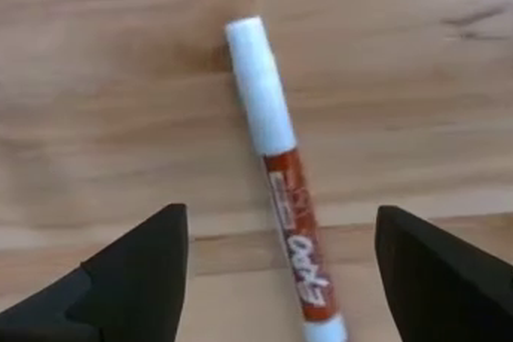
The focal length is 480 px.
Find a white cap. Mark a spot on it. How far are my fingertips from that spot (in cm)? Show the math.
Where the fingertips would meet: pixel (290, 231), depth ≈ 11.0 cm
White cap: pixel (262, 91), depth ≈ 11.4 cm
Ahead = object depth − fingertip depth = 11.4 − 11.0 = 0.4 cm
Right of the fingertips ≈ -0.6 cm
Down from the fingertips ≈ -3.2 cm
Distance = √(ahead² + right² + down²) = √(0.4² + (-0.6)² + (-3.2)²) = 3.3 cm
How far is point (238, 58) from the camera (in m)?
0.114
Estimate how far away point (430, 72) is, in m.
0.118
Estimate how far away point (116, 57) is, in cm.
12.0
